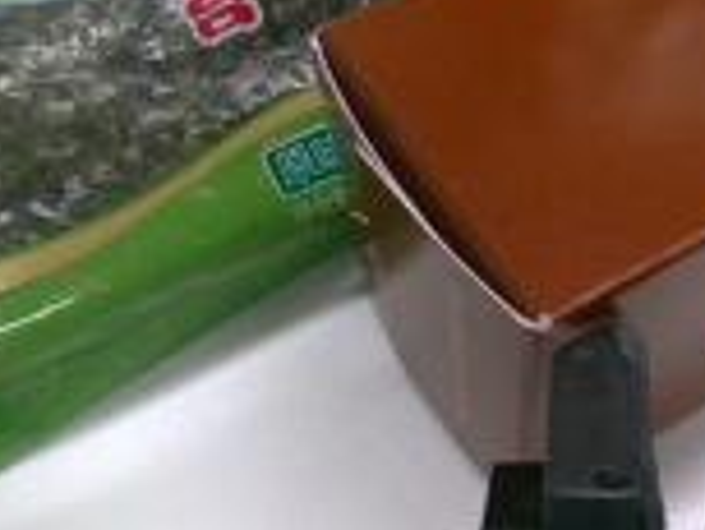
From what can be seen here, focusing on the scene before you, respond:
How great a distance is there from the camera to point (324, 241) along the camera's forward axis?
0.16 m

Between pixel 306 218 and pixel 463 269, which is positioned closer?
pixel 463 269

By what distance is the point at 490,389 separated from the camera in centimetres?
10.2

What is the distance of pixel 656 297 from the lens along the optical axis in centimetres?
9.9

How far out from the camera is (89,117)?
0.486ft

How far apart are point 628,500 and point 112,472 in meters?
0.10

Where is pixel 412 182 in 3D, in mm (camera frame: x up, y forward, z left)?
(9, 113, -7)

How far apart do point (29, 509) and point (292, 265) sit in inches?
2.03

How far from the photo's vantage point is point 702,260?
101 mm

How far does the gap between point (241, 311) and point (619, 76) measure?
0.08 meters

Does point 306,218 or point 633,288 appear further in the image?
point 306,218

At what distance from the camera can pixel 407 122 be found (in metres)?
0.11

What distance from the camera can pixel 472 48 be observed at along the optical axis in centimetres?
11.8

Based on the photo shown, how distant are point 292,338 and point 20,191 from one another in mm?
44

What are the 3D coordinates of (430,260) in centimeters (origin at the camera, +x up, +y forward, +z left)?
(0.0, 11.4, -0.9)

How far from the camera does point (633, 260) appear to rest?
0.320 ft

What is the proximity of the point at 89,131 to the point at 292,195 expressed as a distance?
2.8 cm

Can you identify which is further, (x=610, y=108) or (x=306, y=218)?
(x=306, y=218)

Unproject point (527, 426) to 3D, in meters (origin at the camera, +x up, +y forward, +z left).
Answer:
(-0.017, 0.101, -0.018)

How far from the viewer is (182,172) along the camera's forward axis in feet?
0.49
